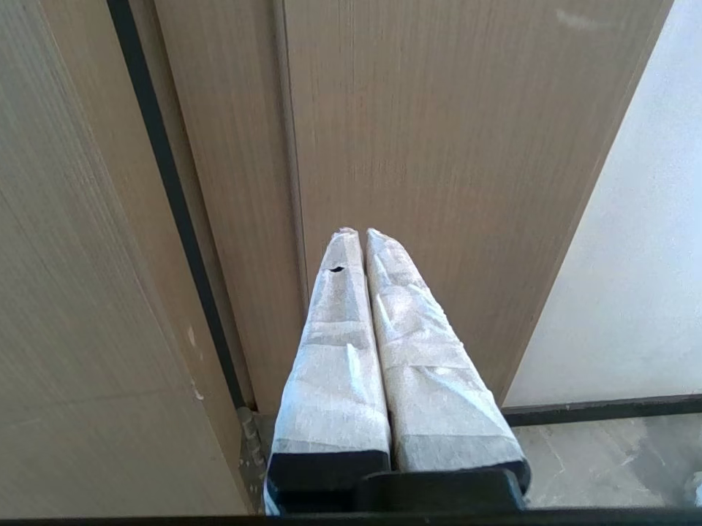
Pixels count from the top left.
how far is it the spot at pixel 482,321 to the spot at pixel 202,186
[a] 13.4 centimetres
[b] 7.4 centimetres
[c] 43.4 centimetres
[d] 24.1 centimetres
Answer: [d] 24.1 centimetres
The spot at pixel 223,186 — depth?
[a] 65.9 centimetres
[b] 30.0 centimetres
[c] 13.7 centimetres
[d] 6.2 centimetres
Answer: [b] 30.0 centimetres
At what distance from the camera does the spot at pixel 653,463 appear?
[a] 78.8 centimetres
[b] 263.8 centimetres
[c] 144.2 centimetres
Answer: [a] 78.8 centimetres
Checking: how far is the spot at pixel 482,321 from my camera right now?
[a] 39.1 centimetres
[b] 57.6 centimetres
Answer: [a] 39.1 centimetres
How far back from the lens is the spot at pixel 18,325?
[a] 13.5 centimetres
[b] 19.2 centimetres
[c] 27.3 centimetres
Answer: [c] 27.3 centimetres
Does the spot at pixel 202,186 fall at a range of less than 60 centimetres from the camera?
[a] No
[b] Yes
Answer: [b] Yes
